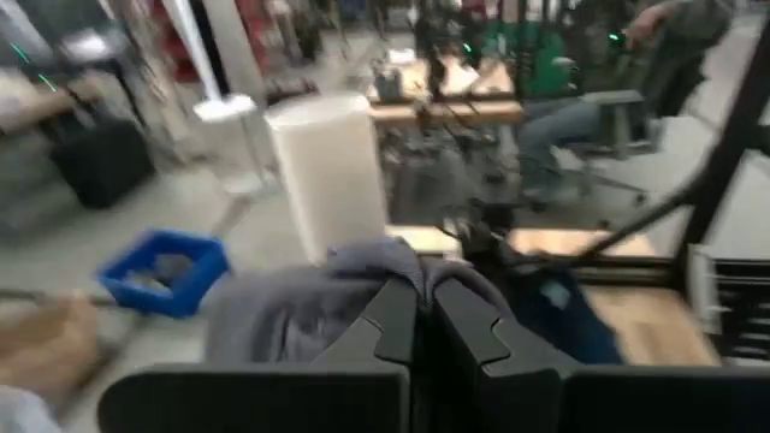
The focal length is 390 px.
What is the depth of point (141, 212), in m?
3.00
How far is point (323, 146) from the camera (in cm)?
54.9
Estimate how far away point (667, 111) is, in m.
1.76
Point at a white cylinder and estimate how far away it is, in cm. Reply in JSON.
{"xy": [321, 126], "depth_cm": 53.5}
